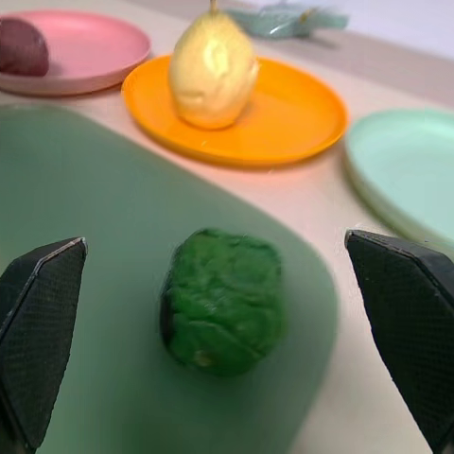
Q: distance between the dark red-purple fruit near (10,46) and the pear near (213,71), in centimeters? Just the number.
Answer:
17.9
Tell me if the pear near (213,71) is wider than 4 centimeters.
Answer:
yes
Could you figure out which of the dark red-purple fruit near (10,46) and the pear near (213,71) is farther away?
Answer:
dark red-purple fruit
